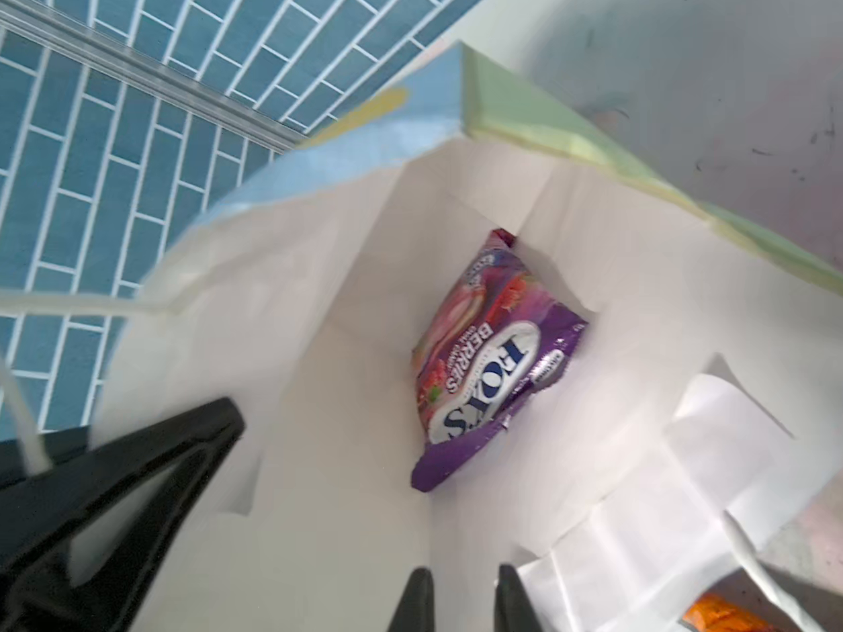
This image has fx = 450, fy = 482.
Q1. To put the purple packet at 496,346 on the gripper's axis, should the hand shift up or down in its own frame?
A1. Down.

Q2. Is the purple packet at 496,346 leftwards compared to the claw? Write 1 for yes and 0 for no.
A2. 0

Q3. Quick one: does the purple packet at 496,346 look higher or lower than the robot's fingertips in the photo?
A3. Higher.

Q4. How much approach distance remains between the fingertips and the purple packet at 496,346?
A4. Approximately 6.4 in.

